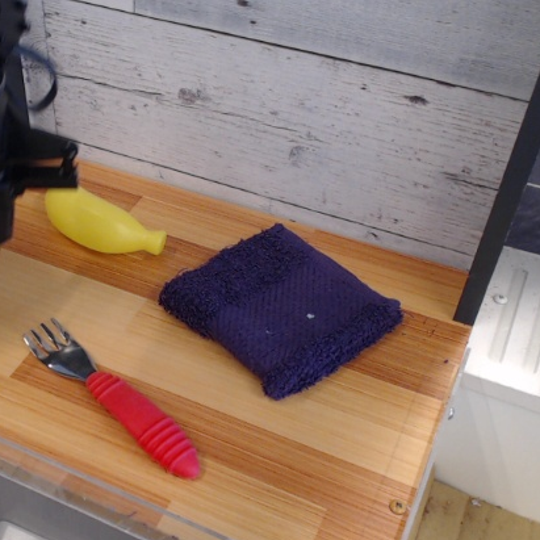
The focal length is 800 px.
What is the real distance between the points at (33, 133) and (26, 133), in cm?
0.3
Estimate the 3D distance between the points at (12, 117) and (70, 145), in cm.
3.7
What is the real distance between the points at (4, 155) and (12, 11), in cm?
7.6
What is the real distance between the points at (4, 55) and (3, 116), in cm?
5.6
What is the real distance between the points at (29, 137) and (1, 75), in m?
0.046
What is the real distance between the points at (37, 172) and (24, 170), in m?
0.007
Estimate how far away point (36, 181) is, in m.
0.430
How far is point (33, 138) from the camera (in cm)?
41.7
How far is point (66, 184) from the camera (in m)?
0.433
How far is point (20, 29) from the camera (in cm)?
37.4
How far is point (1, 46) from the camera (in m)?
0.358
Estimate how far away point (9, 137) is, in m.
0.417
